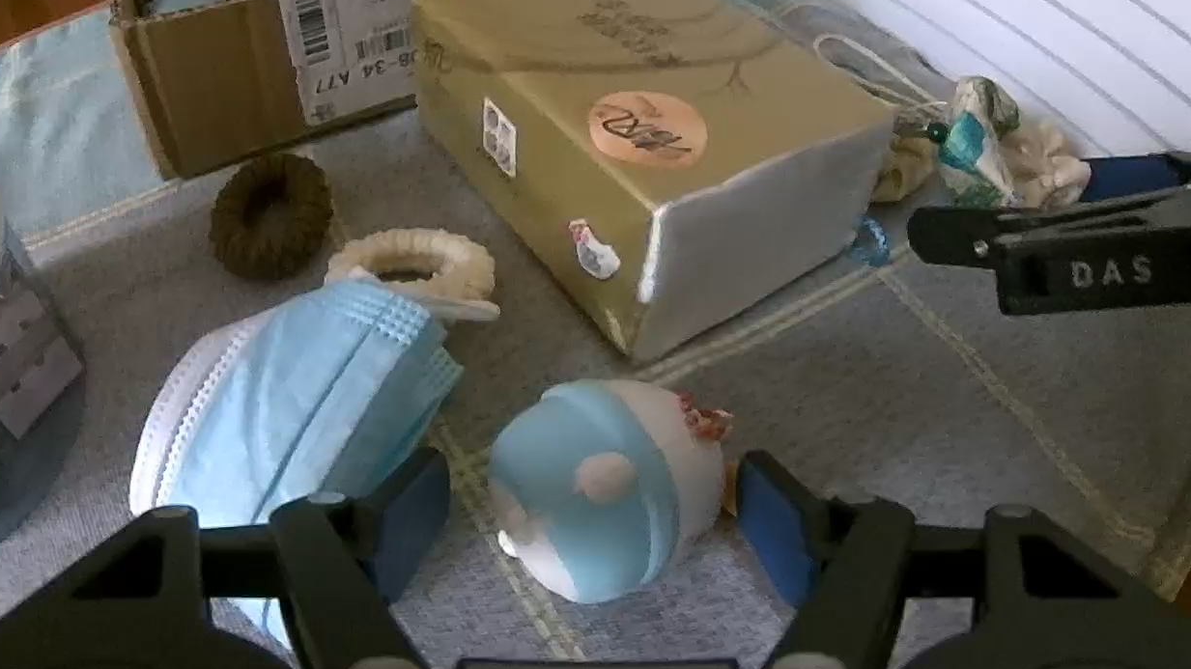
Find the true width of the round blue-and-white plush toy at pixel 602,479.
About 0.046 m.

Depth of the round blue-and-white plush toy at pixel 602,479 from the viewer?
About 0.129 m.

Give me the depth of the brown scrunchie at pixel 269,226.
About 0.212 m.

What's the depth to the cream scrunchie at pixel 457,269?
About 0.198 m.

